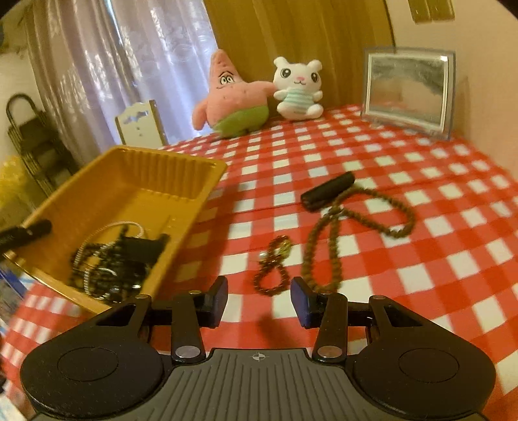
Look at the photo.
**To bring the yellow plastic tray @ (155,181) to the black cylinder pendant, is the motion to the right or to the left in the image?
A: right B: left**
A

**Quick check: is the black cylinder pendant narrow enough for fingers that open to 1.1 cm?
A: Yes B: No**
B

